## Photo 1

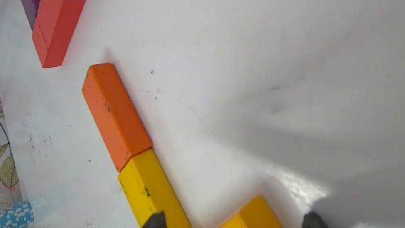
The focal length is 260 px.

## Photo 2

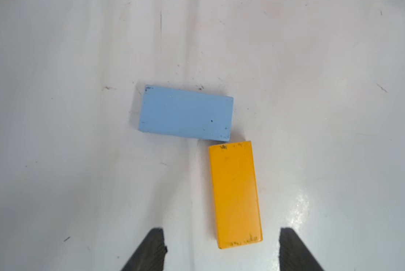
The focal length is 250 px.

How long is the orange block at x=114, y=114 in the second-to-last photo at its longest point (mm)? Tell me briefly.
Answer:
Roughly 58 millimetres at its longest.
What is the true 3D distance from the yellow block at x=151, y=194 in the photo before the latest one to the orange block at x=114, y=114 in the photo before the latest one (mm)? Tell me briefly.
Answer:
It comes to 48 millimetres.
